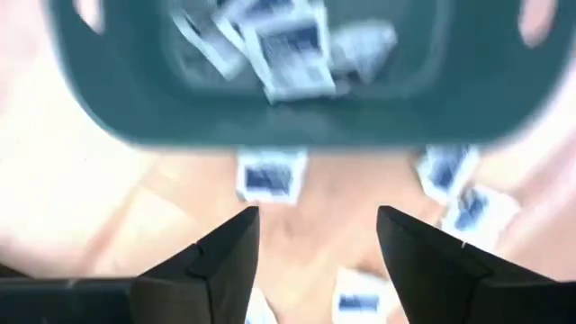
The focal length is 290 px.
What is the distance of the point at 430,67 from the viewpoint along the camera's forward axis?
187mm

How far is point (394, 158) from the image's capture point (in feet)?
0.683

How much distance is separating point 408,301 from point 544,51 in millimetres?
141

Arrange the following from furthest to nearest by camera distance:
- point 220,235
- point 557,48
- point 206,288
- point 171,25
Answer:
point 171,25 → point 557,48 → point 220,235 → point 206,288

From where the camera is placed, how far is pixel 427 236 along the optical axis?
0.256 ft

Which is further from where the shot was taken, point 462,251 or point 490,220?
point 490,220

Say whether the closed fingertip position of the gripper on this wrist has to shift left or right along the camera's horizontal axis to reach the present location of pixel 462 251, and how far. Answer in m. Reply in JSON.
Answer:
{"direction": "right", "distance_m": 0.031}

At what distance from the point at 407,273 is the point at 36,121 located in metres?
0.233

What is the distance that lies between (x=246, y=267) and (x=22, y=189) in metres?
0.211

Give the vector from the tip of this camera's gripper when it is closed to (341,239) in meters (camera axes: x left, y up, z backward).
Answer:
(-0.030, -0.040, -0.118)

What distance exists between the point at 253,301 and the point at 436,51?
0.760 ft

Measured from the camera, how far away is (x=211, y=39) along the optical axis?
173 millimetres

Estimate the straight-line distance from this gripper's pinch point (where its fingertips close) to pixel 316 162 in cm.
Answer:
9.9

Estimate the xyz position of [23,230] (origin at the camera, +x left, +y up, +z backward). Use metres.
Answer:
(0.197, -0.049, -0.212)

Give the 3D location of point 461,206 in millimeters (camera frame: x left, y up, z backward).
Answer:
(-132, -32, -223)

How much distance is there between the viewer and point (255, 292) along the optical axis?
240 millimetres

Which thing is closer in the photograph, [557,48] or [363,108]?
[557,48]

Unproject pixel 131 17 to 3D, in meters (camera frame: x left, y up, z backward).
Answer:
(0.087, 0.081, -0.158)

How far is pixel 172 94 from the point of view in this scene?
0.580 feet

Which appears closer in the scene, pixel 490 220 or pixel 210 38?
pixel 210 38

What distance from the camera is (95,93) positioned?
119mm

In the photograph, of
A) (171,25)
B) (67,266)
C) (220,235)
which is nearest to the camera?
(220,235)

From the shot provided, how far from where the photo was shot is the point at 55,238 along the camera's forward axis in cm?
21.5

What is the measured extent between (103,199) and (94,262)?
2.21 inches

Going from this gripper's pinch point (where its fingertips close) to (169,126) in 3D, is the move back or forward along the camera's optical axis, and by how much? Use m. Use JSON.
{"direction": "forward", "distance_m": 0.025}

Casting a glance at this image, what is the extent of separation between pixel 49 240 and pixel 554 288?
0.282 m

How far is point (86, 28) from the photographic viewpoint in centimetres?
11.9
